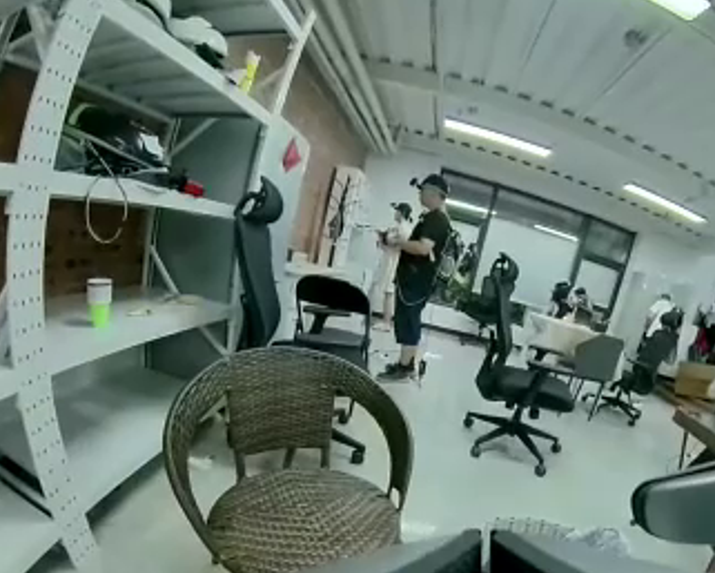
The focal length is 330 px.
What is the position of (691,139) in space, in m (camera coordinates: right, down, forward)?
(2.950, -1.678, 2.171)

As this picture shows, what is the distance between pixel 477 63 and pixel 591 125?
133.4 centimetres

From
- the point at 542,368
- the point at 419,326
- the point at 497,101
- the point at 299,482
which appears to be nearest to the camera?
the point at 299,482

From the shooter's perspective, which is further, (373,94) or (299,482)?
(373,94)

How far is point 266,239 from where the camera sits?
1.625 metres

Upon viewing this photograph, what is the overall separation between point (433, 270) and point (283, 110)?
181.6 centimetres

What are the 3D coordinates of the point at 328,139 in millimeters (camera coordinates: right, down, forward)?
(-373, -1637, 3910)

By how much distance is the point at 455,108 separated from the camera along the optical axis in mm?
3878

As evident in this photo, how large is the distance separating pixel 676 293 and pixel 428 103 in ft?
15.401

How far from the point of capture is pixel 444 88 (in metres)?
3.266

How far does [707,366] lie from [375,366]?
4.703 m

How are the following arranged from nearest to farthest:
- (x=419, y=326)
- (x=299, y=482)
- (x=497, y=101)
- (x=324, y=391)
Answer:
(x=299, y=482)
(x=324, y=391)
(x=419, y=326)
(x=497, y=101)

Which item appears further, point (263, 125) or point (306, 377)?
point (263, 125)

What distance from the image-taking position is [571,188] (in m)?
4.472

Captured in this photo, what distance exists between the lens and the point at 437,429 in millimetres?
1920

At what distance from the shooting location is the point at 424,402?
7.636ft

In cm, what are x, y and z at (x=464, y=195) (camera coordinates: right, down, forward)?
(151.8, -142.1, 494.1)

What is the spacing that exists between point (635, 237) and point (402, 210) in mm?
3667

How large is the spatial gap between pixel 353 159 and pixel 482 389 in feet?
12.963

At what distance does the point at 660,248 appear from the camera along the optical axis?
4015 mm

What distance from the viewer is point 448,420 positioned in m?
2.054

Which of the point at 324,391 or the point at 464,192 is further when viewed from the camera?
the point at 464,192

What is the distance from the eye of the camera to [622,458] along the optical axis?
5.249ft
